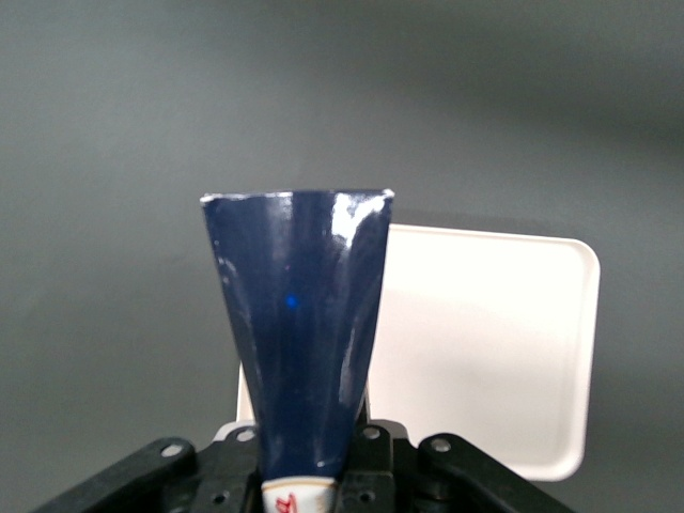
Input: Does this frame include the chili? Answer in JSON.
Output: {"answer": false}
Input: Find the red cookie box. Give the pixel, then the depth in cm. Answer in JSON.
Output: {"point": null, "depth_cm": null}
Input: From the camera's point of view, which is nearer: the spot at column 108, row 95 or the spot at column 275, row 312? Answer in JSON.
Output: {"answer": "spot at column 275, row 312"}
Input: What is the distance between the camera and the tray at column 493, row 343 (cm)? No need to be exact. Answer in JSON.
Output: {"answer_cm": 43}
